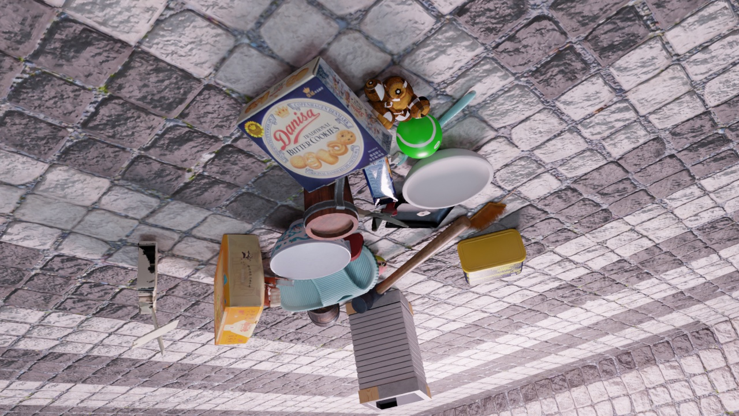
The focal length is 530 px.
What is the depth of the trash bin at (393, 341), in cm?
132.3
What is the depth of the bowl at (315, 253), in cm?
96.2
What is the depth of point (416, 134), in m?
0.716
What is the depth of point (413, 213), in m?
0.962
